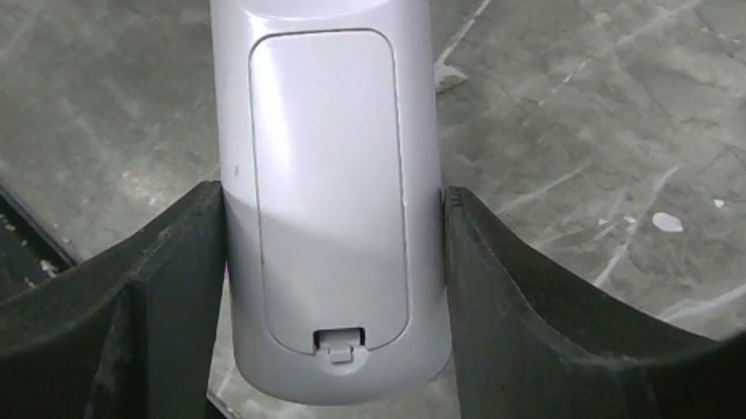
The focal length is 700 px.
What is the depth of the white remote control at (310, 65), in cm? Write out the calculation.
Real size ≈ 4.2 cm
Endpoints: (216, 71), (430, 58)
Size in pixels = √((430 − 216)² + (71 − 58)²) = 214 px
Depth = focal length × real size / size in pixels = 700 × 4.2 / 214 = 13.7 cm
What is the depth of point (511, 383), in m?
0.07
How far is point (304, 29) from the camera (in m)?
0.13
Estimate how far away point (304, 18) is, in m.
0.13
